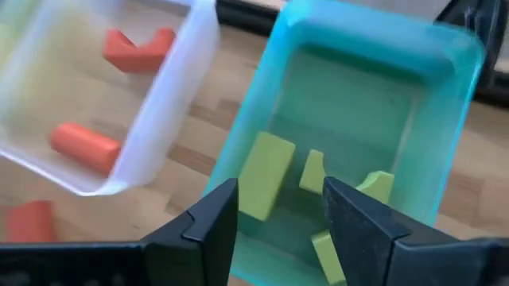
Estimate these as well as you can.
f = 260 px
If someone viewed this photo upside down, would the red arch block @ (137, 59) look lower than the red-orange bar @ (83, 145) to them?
Yes

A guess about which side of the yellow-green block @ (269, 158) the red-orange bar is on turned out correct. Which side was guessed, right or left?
Left

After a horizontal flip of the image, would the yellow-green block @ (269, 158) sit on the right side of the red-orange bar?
No

